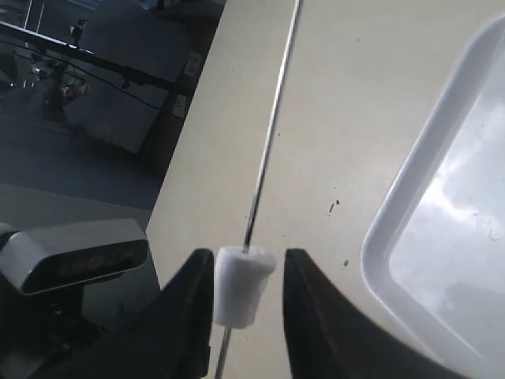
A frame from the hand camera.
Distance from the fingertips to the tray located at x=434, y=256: 15.2 cm.
